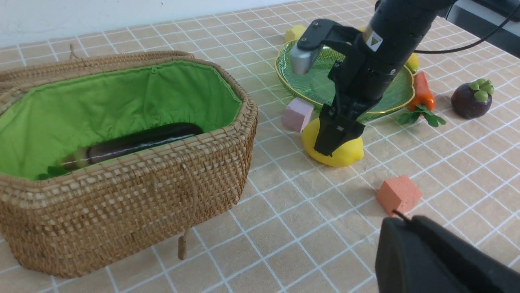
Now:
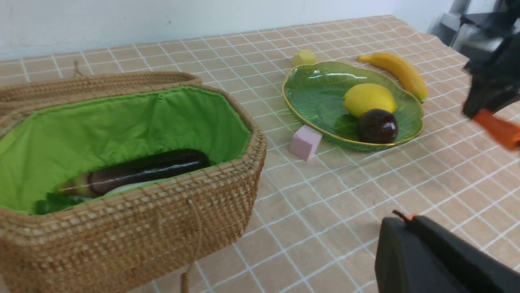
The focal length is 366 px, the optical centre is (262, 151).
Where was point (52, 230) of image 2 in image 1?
[53, 194]
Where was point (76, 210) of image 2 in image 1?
[75, 175]
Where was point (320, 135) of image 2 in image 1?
[312, 106]
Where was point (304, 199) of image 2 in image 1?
[298, 168]
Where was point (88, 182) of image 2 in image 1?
[87, 156]
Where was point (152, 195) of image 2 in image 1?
[148, 160]
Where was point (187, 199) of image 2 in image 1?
[182, 164]
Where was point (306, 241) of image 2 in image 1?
[299, 205]
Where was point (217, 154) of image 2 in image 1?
[211, 126]
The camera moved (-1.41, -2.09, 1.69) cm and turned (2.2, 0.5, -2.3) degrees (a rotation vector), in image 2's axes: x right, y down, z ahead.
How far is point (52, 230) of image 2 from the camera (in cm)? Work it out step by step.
Same point in image 1: (53, 194)
Lens distortion: small
Corrected for the turn = (53, 194) rotated by (-2.2, -0.5, 2.3) degrees = (46, 200)
Shift in y = 200 - 230 = -30 px
Pixels from centre = 200 - 151 = 49 px
Depth = (focal length * move down - pixels from centre * move ahead) / shift = (366 * (-2.09) - 49 * 1.69) / (-30) = (-764.94 - 82.81) / (-30) = -847.75 / (-30) = 28.3 cm
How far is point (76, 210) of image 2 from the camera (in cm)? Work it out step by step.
Same point in image 1: (75, 175)
Lens distortion: small
Corrected for the turn = (75, 175) rotated by (-2.2, -0.5, 2.3) degrees = (69, 182)
Shift in y = 182 - 210 = -28 px
Pixels from centre = 182 - 151 = 31 px
Depth = (focal length * move down - pixels from centre * move ahead) / shift = (366 * (-2.09) - 31 * 1.69) / (-28) = (-764.94 - 52.39) / (-28) = -817.33 / (-28) = 29.2 cm
